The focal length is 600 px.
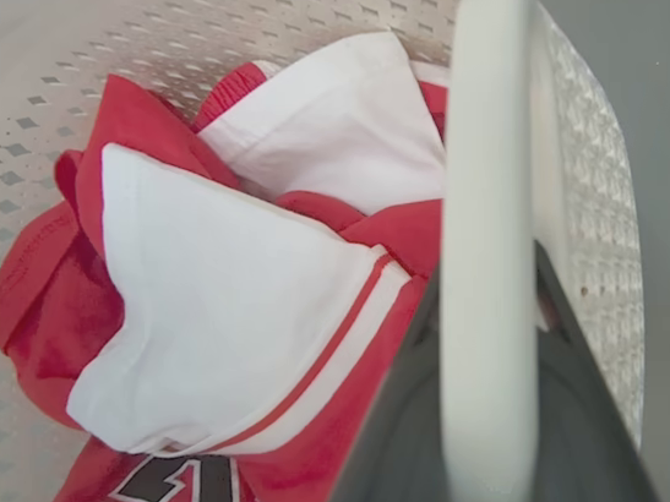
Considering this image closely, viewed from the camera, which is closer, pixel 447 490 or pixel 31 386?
pixel 447 490

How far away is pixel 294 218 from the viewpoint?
21.8cm

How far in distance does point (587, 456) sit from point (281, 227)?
16.9 cm

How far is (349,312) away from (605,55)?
132mm

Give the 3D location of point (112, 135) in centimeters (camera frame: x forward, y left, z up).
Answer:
(25.0, 8.2, 4.5)

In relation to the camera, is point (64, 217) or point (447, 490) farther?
point (64, 217)

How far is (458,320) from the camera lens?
2.67 inches

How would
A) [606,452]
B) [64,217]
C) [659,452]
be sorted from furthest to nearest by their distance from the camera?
[64,217], [659,452], [606,452]

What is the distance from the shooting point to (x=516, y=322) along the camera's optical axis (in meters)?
0.066

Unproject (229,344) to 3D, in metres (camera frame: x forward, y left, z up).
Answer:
(0.232, 0.035, -0.033)

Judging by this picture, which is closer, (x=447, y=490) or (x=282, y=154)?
(x=447, y=490)

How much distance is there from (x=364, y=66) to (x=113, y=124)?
10.2cm

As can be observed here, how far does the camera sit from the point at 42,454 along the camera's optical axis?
29.9 centimetres

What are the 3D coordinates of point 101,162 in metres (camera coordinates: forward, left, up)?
(0.252, 0.087, 0.035)

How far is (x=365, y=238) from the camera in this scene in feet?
0.691

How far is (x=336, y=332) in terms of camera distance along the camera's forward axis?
8.32 inches

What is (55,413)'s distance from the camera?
286 millimetres

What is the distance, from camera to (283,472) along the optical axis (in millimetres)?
226

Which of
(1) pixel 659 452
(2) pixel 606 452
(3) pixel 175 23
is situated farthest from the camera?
(3) pixel 175 23

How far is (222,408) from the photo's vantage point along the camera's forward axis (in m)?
0.234

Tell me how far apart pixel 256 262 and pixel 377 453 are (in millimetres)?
163

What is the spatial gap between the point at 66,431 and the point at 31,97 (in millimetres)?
147

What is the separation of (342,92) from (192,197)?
67 mm
